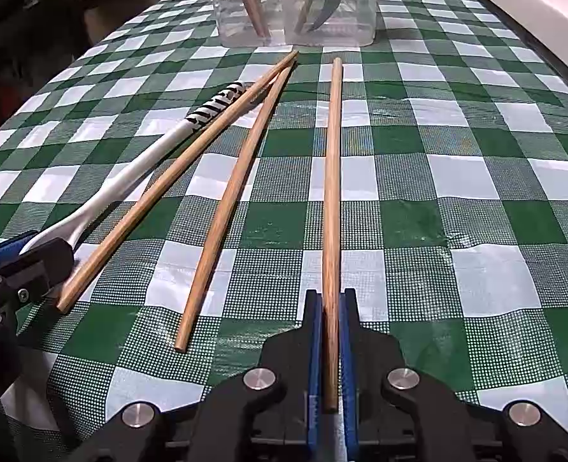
**Question:** Can you see whether the spot at [218, 39] or the wooden chopstick at [332, 175] is farther from the camera? Answer in a sentence.
**Answer:** Of the spot at [218, 39] and the wooden chopstick at [332, 175], the camera is farther from the spot at [218, 39].

**Question:** Taking 4.4 cm as the threshold, is the spot at [553, 399] beyond it from the camera?
**Answer:** yep

**Question:** how far away is the spot at [507, 208] from the camera in this shot
A rough figure will do. Answer in a sentence.
**Answer:** The distance from the camera to the spot at [507, 208] is 15 cm.

**Question:** the depth at the spot at [286, 438]? A rough figure will do. Answer in a sentence.
**Answer:** In camera coordinates, the spot at [286, 438] has a depth of 7 cm.

